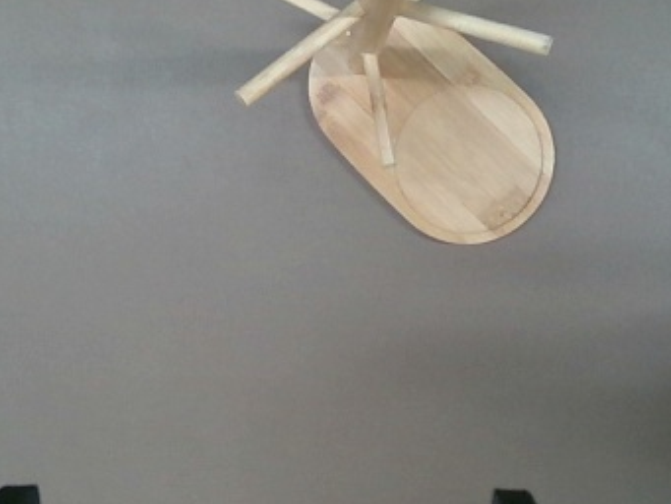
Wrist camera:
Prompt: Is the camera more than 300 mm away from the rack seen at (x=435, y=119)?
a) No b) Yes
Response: b

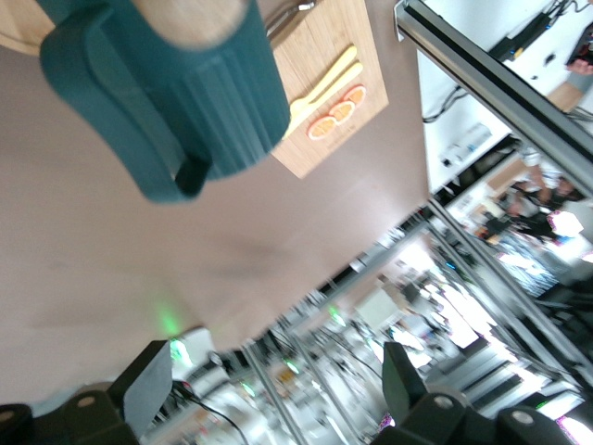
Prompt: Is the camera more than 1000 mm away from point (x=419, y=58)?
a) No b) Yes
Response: a

